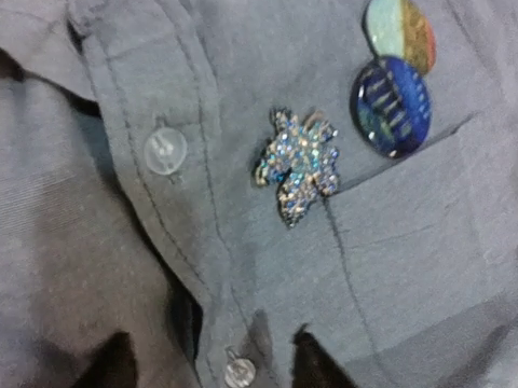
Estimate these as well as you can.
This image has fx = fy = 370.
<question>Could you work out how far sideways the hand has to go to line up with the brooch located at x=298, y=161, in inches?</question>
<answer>Just about 1.2 inches right.</answer>
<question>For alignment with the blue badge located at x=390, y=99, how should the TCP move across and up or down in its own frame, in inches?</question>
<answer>The gripper should go 2.9 inches right and 2.0 inches up.</answer>
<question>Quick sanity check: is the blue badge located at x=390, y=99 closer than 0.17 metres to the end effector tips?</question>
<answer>yes</answer>
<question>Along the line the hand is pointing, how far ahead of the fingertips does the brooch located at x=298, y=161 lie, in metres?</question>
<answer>About 0.057 metres along the axis.</answer>
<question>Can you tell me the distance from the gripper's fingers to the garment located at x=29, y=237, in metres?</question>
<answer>Around 0.058 metres, I'd say.</answer>
